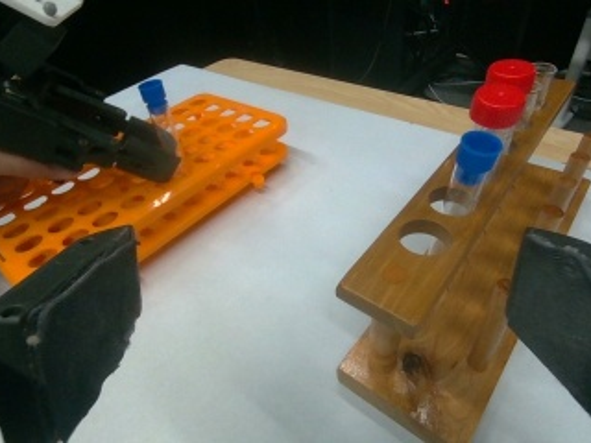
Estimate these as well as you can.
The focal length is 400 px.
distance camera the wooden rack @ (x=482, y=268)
The wooden rack @ (x=482, y=268) sits about 25.2 cm away.
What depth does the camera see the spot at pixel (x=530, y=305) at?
The camera is 8.2 cm from the spot at pixel (x=530, y=305).
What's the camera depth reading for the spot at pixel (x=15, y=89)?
Approximately 22.5 cm.
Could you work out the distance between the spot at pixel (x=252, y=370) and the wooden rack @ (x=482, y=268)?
They're about 15.4 cm apart.
